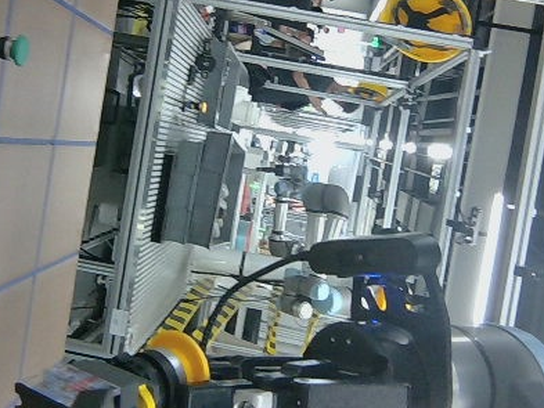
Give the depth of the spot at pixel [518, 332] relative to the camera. 18.4 in
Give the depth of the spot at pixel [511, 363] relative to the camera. 17.2 in
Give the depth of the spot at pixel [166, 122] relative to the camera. 81.1 in
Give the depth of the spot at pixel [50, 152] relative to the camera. 44.7 in
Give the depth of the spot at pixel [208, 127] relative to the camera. 99.2 in
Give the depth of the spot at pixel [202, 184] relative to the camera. 85.8 in
